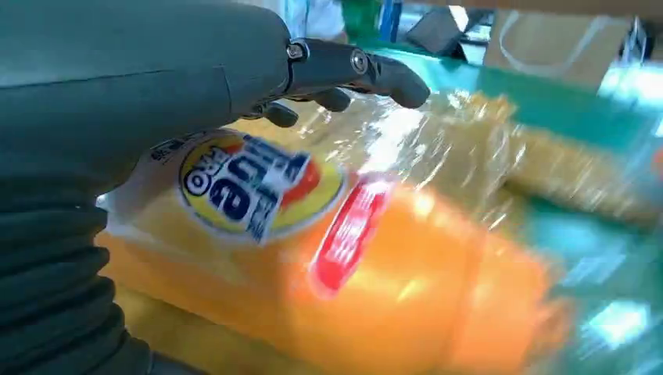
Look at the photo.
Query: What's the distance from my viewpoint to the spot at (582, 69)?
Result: 60 cm.
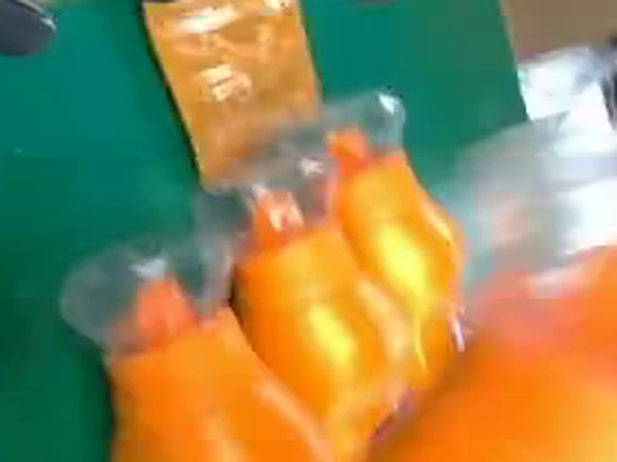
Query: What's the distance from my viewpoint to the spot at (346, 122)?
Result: 45 cm.
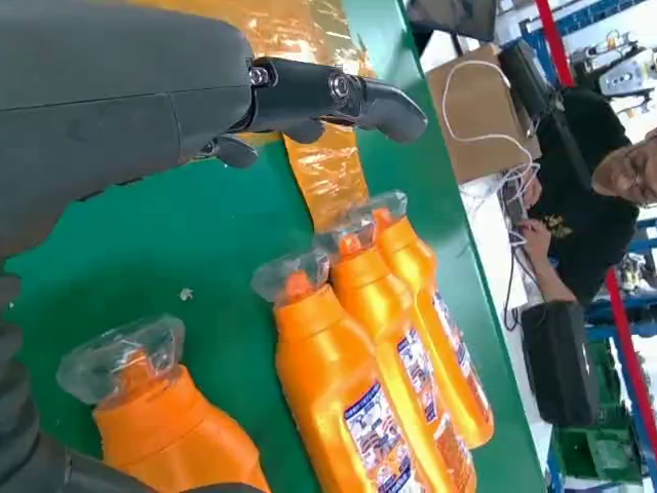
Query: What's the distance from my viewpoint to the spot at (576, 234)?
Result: 115 cm.
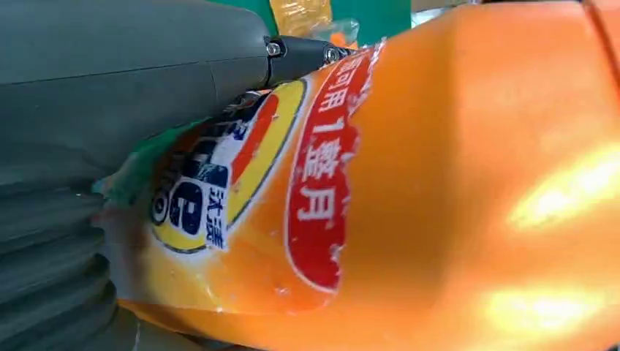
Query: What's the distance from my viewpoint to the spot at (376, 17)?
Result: 60 cm.
